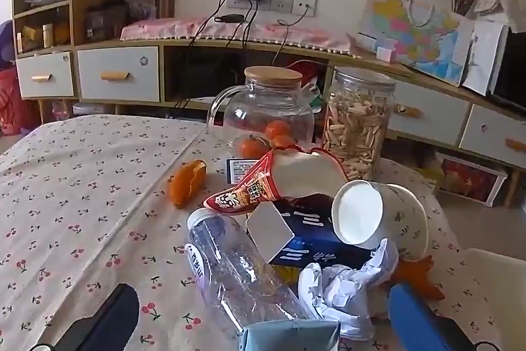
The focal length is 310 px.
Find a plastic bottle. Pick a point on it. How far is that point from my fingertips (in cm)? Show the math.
Where the fingertips would meet: at (263, 282), depth: about 13.1 cm
Plastic bottle: at (238, 285), depth: about 22.3 cm
Ahead = object depth - fingertip depth = 22.3 - 13.1 = 9.2 cm
Right of the fingertips: about -1.9 cm
Down from the fingertips: about 2.7 cm
Straight-line distance = sqrt(ahead^2 + right^2 + down^2) = sqrt(9.2^2 + (-1.9)^2 + 2.7^2) = 9.8 cm
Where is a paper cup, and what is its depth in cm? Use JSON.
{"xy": [369, 212], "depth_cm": 23.2}
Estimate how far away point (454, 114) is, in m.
0.846
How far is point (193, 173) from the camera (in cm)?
38.1
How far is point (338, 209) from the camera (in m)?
0.262
